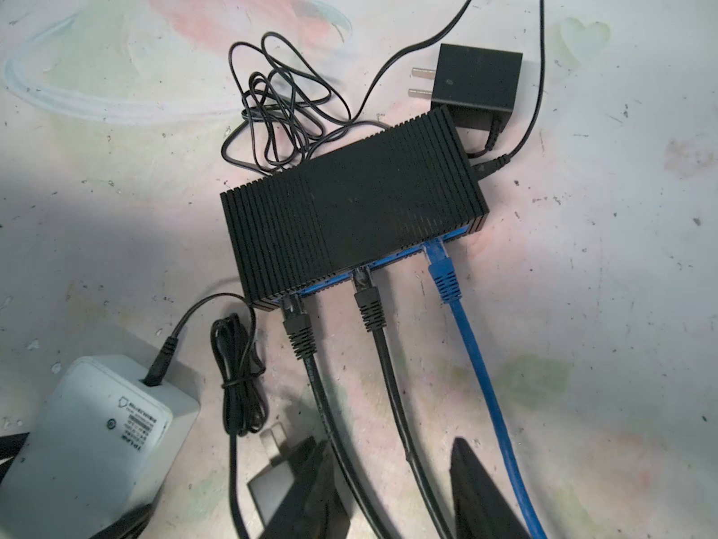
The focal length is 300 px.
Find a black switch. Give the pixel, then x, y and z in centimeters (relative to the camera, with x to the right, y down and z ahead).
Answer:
(350, 205), at (-0.3, -3.3, 17.3)

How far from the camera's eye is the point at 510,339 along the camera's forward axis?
169 mm

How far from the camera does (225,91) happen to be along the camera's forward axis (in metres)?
0.24

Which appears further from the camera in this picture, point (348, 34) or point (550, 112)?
point (348, 34)

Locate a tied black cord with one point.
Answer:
[236, 373]

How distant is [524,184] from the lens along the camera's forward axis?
0.19 meters

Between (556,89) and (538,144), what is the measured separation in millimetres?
41

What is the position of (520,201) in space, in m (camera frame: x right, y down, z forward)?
(0.103, -0.040, 0.185)

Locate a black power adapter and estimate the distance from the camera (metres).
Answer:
(476, 89), 0.176 metres

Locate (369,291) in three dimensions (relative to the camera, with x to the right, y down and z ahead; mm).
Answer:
(7, 12, 170)

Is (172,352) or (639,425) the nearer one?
(639,425)

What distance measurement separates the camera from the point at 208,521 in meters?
0.18

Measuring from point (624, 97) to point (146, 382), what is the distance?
1.123ft

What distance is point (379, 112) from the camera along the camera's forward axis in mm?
214

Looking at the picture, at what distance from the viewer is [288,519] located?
64 millimetres

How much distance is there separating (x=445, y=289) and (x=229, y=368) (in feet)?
0.43

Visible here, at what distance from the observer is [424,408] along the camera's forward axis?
0.17 metres

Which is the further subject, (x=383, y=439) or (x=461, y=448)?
(x=383, y=439)

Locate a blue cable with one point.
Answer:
[444,280]

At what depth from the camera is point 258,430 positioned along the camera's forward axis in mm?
183

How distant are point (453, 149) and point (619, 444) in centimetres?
17.7
